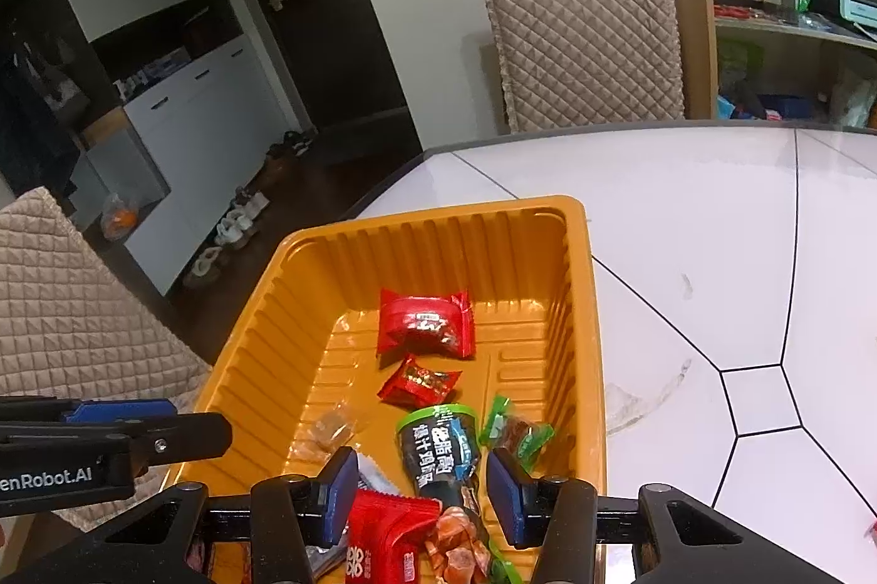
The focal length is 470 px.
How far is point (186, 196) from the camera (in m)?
1.996
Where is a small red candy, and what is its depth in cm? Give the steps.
Pixel: (417, 323)
Edge pixels: (379, 322), (473, 325)
Size in pixels = √((473 - 379)² + (325 - 322)²) = 94 px
Real size ≈ 6.1 cm
Depth = focal length × real size / size in pixels = 470 × 6.1 / 94 = 30.5 cm
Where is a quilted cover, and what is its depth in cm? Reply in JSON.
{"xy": [584, 19], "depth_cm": 80.2}
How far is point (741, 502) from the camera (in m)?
0.190
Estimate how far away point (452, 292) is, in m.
0.331
